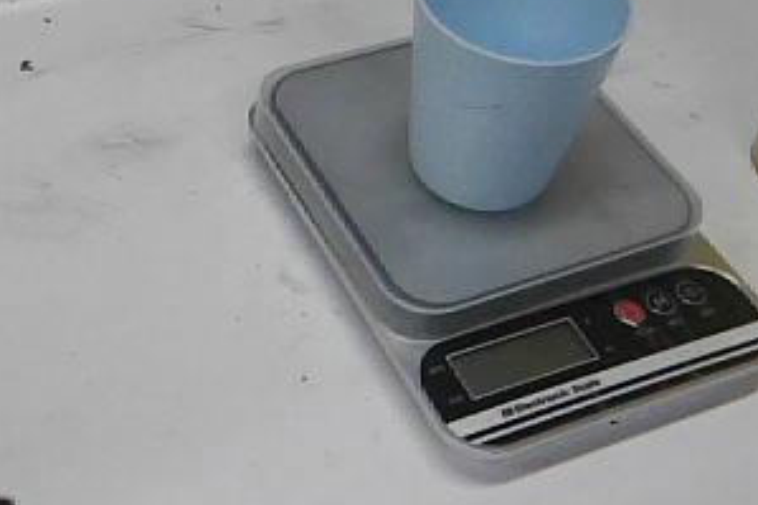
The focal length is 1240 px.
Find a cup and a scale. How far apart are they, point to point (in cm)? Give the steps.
Cup: at (518, 11), depth: about 46.6 cm
Scale: at (551, 328), depth: about 46.5 cm
Offset across the image: about 11.9 cm
Depth offset = 46.6 - 46.5 = 0.1 cm
Straight-line distance = sqrt(offset across the image^2 + depth offset^2) = sqrt(11.9^2 + 0.1^2) = 11.9 cm
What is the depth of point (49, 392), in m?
0.458
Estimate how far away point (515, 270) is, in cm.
46.3
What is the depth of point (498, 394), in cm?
44.3
